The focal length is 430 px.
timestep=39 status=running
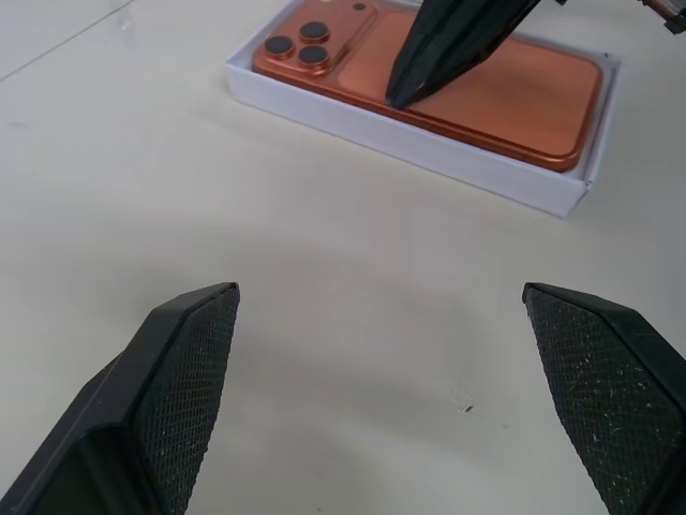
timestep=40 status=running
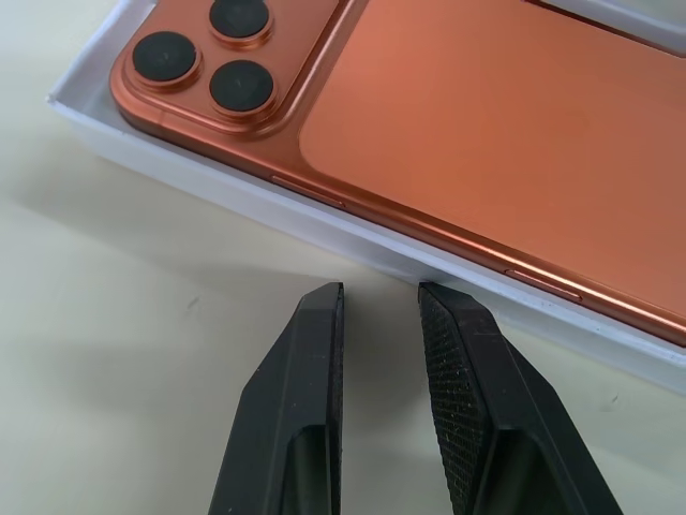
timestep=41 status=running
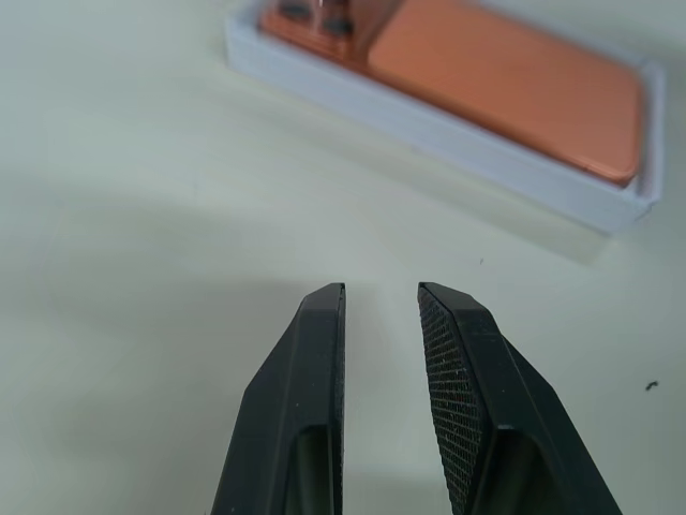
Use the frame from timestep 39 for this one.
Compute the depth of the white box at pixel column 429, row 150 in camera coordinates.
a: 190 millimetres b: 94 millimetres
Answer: a: 190 millimetres
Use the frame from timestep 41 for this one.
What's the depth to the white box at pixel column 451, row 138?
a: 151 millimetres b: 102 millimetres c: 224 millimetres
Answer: a: 151 millimetres
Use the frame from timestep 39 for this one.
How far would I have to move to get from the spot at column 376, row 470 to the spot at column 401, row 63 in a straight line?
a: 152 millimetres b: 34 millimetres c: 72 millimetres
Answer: a: 152 millimetres
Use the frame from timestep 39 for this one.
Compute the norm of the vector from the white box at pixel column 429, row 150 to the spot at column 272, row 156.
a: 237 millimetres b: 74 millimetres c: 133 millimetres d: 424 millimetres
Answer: b: 74 millimetres
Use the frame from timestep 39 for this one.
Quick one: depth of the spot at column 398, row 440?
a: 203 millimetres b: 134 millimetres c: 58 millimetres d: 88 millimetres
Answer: b: 134 millimetres
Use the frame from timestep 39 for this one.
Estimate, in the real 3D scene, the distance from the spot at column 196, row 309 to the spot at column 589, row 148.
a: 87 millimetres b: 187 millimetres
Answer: b: 187 millimetres
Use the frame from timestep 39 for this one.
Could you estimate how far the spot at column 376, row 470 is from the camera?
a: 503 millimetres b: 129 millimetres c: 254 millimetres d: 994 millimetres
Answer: b: 129 millimetres
